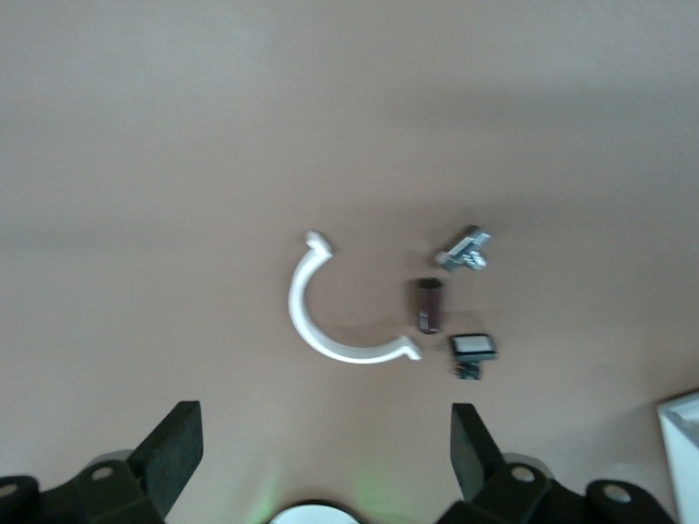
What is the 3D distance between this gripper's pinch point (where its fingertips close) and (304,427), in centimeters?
46.1

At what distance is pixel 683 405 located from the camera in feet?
1.83

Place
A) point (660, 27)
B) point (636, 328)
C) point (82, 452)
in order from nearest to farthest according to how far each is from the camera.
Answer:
point (660, 27) < point (636, 328) < point (82, 452)

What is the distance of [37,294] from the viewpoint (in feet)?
1.64

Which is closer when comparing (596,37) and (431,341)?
(596,37)

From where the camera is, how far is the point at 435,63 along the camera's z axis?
40.2 centimetres

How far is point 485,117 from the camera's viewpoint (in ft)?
1.39

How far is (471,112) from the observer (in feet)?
1.38

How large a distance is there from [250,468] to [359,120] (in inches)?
20.32

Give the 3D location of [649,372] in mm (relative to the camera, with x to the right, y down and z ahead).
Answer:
(396, 142, 560)

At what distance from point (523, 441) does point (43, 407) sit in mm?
674

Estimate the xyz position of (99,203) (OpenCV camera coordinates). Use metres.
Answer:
(-0.274, -0.068, 0.455)

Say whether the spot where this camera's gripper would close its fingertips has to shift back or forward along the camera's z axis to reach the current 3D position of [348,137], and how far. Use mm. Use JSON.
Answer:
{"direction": "forward", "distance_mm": 265}

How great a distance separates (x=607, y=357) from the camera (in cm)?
54.9

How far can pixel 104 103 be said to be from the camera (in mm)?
412

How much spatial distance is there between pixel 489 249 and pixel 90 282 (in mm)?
467

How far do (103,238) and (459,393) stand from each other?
48.0cm

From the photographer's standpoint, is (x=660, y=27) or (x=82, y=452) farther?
(x=82, y=452)

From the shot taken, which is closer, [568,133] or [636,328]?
[568,133]

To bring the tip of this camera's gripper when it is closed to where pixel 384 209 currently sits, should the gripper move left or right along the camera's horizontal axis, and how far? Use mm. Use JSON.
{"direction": "right", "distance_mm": 45}

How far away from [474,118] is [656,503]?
0.39m

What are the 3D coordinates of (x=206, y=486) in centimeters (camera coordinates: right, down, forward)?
(-22.3, 33.5, 64.1)

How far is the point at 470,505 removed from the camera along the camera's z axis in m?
0.09

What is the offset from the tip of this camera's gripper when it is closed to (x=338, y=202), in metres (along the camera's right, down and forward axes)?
(-0.006, -0.132, 0.293)

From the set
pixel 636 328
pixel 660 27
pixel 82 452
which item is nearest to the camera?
pixel 660 27

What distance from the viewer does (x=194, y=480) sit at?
636 mm

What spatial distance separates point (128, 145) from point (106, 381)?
31.9 cm
